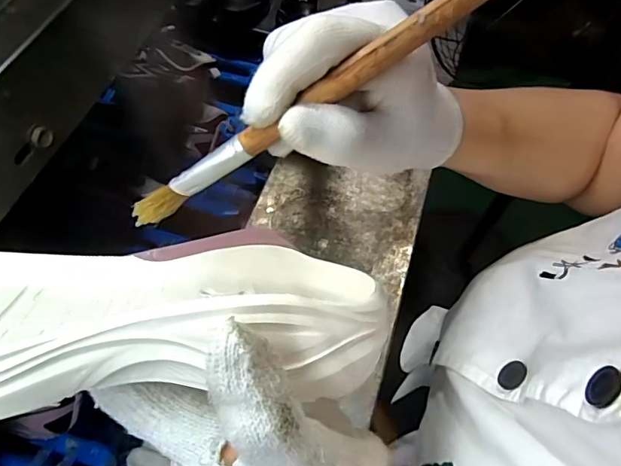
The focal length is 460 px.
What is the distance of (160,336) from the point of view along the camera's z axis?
167 mm

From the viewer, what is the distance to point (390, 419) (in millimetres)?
441

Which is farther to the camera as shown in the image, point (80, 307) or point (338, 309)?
point (80, 307)

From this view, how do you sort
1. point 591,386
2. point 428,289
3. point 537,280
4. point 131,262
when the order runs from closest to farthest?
point 591,386, point 131,262, point 537,280, point 428,289

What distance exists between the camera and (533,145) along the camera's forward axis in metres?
0.30

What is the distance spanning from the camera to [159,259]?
22.8 centimetres

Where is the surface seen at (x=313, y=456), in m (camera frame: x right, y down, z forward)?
(0.001, 0.080, 0.172)

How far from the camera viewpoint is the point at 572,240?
12.30 inches

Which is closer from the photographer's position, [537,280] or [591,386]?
[591,386]

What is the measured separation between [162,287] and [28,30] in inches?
8.23

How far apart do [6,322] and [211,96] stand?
0.74 meters

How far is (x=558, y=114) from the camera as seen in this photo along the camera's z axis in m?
0.30

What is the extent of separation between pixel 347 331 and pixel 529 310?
0.15 meters

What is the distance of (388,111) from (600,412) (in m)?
0.14

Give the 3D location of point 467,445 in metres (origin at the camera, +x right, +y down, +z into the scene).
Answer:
(0.082, 0.110, 0.244)

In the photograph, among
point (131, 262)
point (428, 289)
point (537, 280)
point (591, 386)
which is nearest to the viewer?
point (591, 386)

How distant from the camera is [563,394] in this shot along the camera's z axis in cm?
19.9

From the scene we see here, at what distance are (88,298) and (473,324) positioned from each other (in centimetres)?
22.0

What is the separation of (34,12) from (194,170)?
207 millimetres

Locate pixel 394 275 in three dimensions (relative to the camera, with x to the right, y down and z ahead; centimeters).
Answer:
(11.4, 5.7, 63.0)

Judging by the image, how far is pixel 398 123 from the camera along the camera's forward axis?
196mm

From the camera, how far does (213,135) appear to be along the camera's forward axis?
0.76 m

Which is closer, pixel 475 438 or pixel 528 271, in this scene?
pixel 475 438
